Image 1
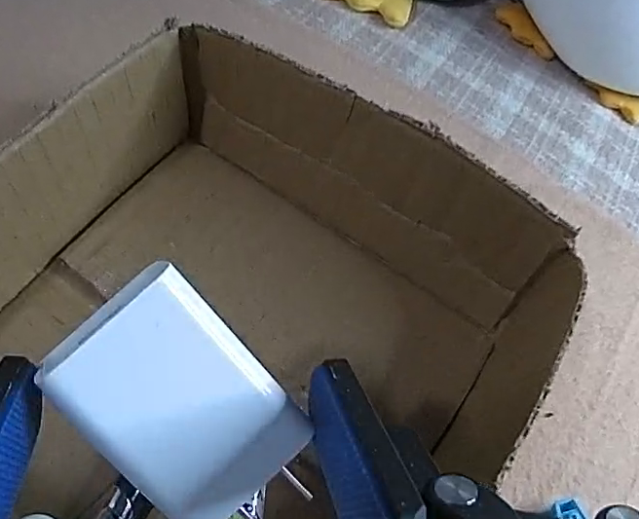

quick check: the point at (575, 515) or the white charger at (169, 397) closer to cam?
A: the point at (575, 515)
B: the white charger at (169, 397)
B
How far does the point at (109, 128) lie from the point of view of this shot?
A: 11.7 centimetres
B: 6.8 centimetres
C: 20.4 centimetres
C
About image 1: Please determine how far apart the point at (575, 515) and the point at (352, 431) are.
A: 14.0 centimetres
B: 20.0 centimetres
A
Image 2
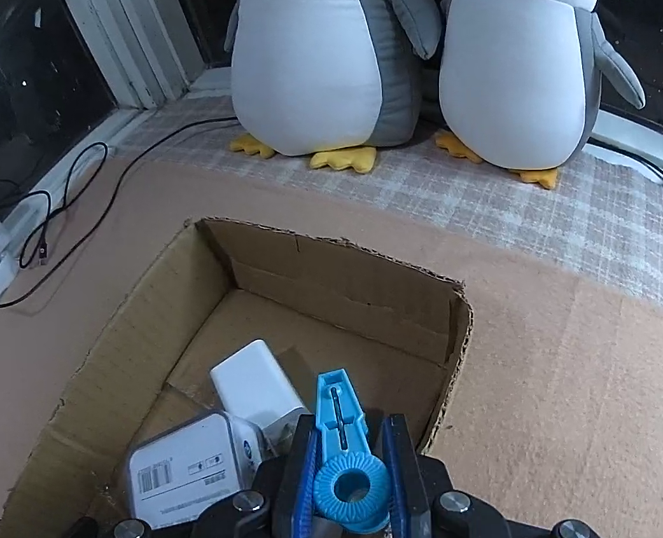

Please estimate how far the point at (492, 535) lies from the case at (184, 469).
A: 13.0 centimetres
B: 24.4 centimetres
A
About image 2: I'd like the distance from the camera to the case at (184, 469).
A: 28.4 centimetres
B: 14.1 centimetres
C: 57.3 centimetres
B
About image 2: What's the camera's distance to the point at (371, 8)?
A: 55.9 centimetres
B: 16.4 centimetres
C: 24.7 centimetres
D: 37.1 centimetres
C
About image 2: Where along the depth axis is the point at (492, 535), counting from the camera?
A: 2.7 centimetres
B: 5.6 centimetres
B
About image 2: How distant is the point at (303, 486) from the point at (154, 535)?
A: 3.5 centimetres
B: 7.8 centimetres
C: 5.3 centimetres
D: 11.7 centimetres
A
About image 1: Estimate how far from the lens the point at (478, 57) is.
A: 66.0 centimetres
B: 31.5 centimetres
B
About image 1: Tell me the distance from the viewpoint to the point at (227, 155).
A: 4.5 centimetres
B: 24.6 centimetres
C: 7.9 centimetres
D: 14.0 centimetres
B
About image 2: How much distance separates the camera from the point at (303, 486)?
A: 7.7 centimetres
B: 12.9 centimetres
A
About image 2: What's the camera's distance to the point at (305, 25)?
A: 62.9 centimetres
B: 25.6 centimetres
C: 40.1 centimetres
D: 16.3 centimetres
B
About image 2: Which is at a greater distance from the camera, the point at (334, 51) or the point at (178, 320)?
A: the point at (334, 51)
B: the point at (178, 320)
A
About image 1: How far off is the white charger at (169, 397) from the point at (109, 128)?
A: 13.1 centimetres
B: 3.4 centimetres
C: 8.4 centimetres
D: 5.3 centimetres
A
